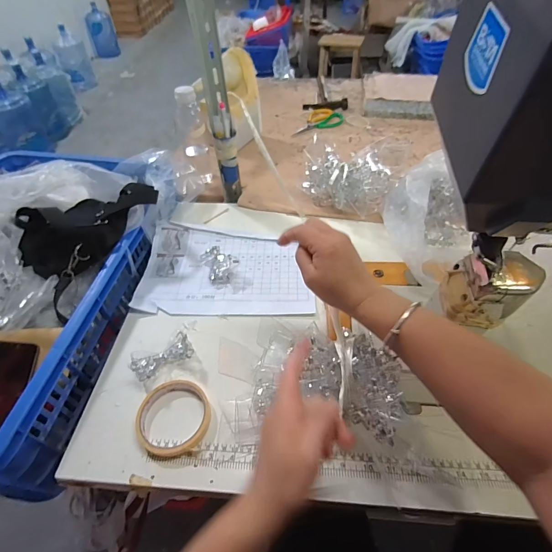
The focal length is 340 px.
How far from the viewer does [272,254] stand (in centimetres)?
61.8

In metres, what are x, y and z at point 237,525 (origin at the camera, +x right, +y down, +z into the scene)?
(-0.031, 0.202, 0.277)

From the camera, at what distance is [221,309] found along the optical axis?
0.544 m

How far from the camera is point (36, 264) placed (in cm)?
55.5

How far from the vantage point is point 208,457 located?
0.401 m

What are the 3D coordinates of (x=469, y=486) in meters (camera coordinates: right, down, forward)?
(0.212, 0.230, 0.374)

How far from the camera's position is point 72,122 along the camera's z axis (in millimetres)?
2316

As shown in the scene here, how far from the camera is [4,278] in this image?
18.81 inches

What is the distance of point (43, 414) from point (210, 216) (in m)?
0.427

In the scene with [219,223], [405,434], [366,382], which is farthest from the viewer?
[219,223]

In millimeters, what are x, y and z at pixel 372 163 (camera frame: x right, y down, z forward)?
(189, -220, 668)

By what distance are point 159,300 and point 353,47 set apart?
2.364 meters

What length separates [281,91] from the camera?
3.703 feet

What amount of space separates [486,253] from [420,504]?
27.1 centimetres

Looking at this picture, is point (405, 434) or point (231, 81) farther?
point (231, 81)

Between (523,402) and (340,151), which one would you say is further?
(340,151)

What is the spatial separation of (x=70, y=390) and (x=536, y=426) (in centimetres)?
53.2

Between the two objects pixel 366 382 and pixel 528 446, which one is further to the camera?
pixel 366 382

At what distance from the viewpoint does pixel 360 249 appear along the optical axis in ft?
2.067

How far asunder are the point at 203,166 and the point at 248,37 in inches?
78.91

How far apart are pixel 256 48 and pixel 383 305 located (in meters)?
2.492

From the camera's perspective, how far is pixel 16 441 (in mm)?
387

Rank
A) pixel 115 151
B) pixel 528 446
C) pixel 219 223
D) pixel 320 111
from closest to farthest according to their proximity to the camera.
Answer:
pixel 528 446 → pixel 219 223 → pixel 320 111 → pixel 115 151
